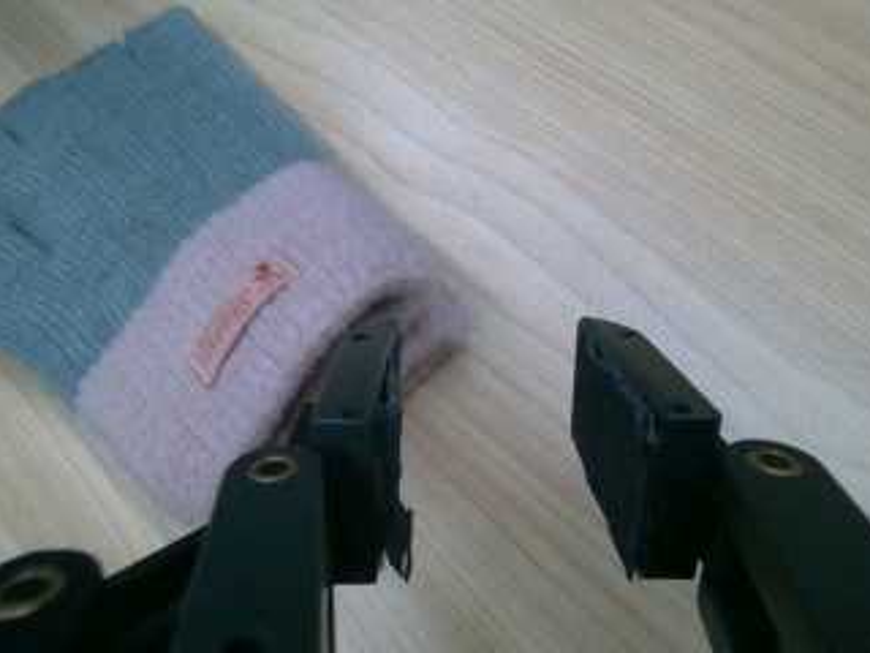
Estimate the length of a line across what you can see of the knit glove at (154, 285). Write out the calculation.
True span ≈ 10.0 cm
Endpoints: (53, 385), (305, 137)
Span in the image = √((305 − 53)² + (385 − 137)²) = 354 px
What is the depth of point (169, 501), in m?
0.13
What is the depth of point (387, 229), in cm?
14.2
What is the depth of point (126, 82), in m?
0.20
